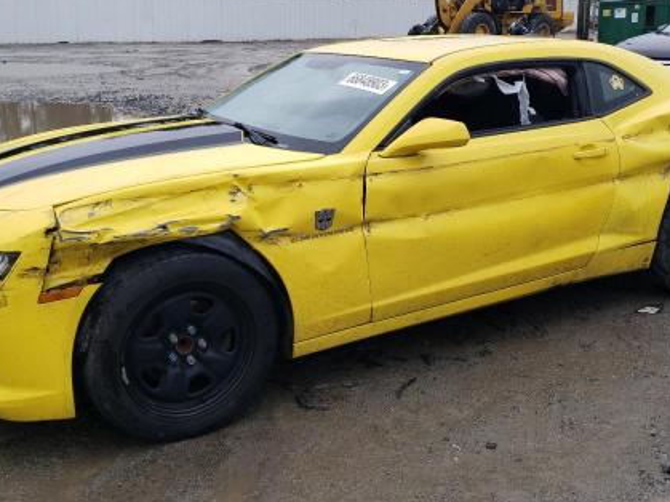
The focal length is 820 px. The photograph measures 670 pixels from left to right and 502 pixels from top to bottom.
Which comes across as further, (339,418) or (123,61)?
(123,61)

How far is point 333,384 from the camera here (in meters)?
3.77

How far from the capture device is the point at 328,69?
4218 mm

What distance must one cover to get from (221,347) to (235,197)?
61 centimetres

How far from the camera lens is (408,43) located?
433 cm

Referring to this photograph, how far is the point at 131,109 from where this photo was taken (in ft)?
40.7

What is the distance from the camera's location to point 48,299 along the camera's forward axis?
9.47 ft

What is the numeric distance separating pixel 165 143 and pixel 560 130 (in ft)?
6.33

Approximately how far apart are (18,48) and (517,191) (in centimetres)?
2858

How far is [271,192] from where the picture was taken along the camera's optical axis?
3231 millimetres

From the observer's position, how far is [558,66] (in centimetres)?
422

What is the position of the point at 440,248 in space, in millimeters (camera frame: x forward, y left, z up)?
(3651, -469, 11)

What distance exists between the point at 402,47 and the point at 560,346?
5.67 feet

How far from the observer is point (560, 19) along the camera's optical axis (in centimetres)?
2814

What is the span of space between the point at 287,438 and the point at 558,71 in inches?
92.3

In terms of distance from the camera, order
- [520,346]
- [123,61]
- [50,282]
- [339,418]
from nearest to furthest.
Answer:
[50,282] → [339,418] → [520,346] → [123,61]

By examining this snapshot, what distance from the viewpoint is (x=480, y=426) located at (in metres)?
3.38

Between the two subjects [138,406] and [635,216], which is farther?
[635,216]

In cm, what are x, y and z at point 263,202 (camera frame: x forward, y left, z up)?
(322, 28, 19)

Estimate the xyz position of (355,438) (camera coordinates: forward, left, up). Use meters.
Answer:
(3.30, -0.08, -0.75)

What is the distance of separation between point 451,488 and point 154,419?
3.76 feet

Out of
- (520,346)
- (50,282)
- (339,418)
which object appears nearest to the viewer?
(50,282)

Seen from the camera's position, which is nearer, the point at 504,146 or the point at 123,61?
the point at 504,146
